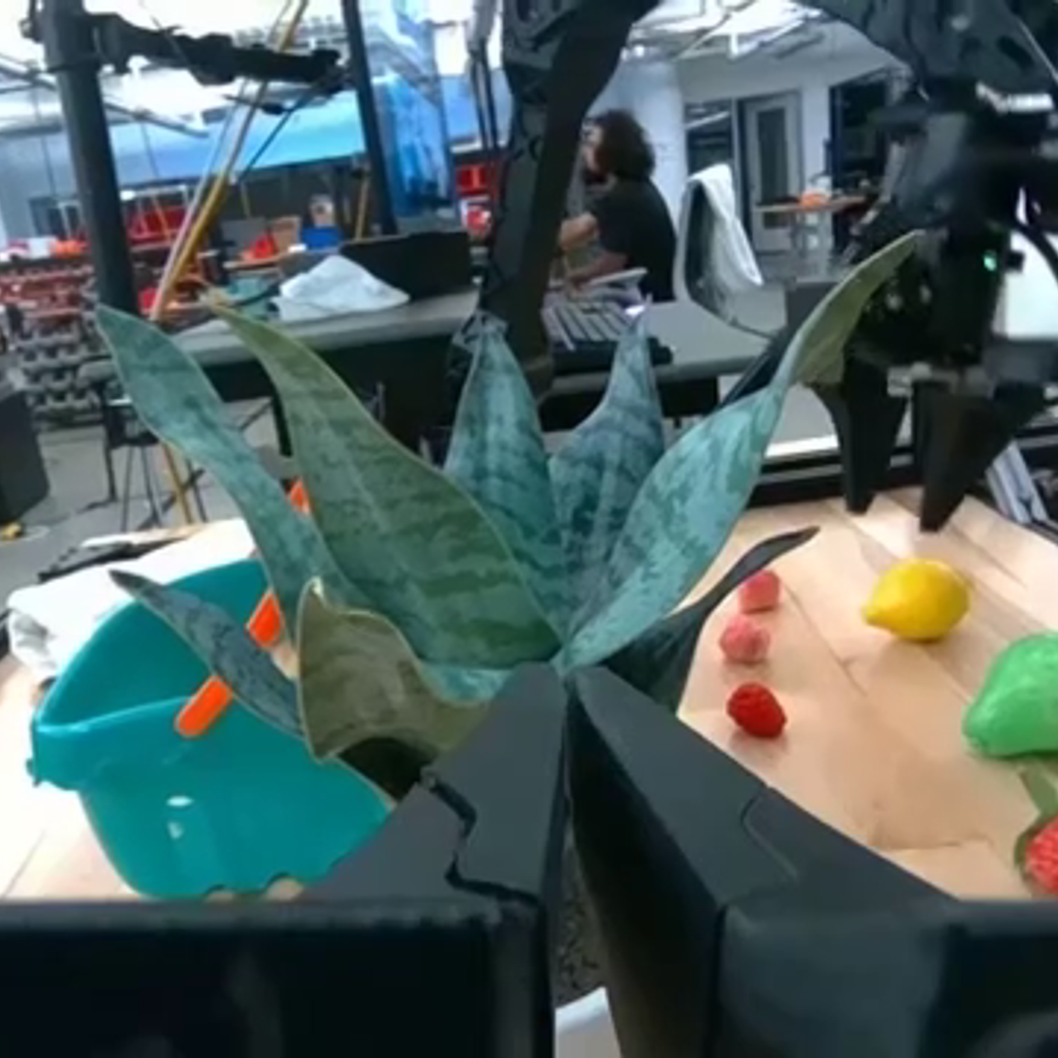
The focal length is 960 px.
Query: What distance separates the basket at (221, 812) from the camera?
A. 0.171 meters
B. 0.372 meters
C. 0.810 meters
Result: B
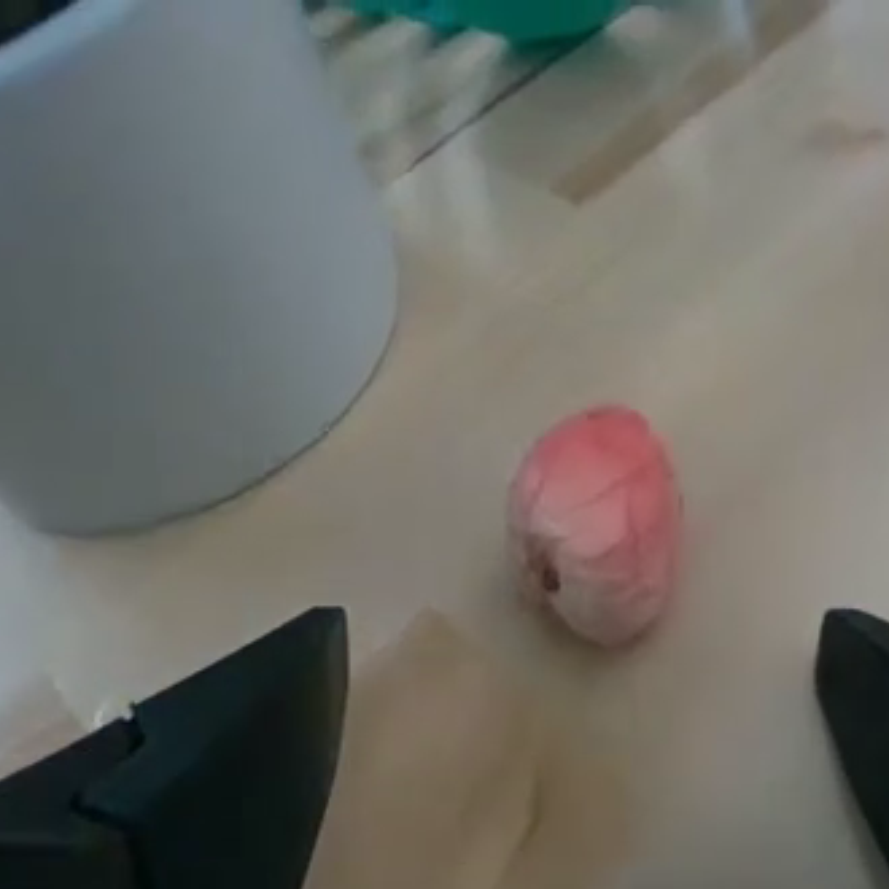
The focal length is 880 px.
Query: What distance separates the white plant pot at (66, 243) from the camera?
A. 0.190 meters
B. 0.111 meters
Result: B
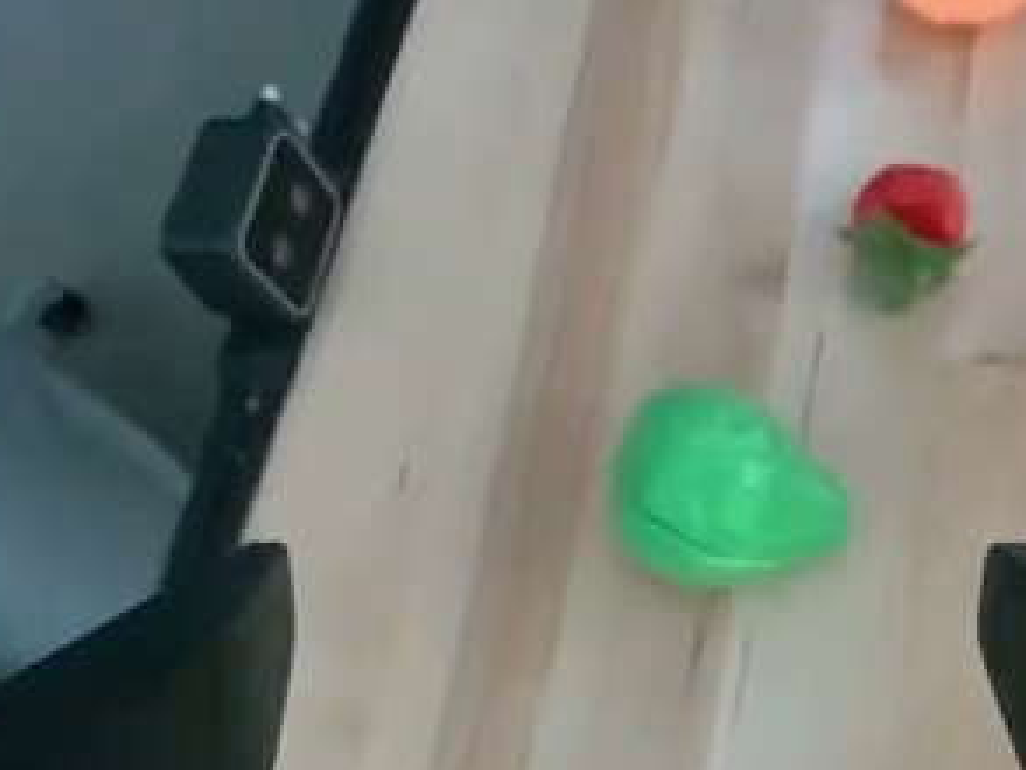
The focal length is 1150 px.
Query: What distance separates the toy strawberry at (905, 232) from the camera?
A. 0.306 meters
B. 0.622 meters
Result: A
